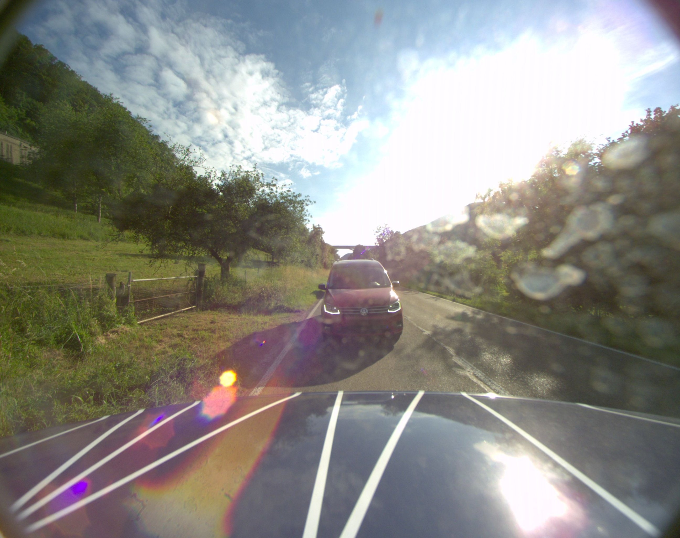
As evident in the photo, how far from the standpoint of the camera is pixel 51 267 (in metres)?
12.9

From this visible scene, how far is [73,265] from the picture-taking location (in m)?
14.1

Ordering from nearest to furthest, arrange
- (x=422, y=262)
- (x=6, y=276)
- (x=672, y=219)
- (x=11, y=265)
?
(x=672, y=219) → (x=6, y=276) → (x=11, y=265) → (x=422, y=262)

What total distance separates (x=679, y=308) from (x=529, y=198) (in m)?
7.83

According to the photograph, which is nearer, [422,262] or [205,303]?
[205,303]

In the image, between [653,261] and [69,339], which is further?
[653,261]

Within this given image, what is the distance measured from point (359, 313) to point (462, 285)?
14.3 m

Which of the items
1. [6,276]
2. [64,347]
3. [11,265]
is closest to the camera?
[64,347]

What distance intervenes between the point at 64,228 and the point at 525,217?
37.1m

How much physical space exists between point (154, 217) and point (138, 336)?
28.5ft

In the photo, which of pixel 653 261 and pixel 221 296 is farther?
pixel 221 296

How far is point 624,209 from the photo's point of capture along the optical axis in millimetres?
6740

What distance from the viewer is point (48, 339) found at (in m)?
3.63

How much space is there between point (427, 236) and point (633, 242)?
19.3m

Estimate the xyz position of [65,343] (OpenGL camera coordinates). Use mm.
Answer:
(-4427, -1155, -3837)

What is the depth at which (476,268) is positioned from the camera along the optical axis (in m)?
18.4

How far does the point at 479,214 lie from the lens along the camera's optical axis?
18071mm

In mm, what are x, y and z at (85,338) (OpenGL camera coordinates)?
(-4620, -1204, -4319)

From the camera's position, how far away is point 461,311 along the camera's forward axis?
8855 mm

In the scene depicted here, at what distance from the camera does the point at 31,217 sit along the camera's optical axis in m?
21.3

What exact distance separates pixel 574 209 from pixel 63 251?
1149 inches

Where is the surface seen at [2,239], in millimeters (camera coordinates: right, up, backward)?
(-23497, 2229, -16572)

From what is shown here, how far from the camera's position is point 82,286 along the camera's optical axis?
1079cm
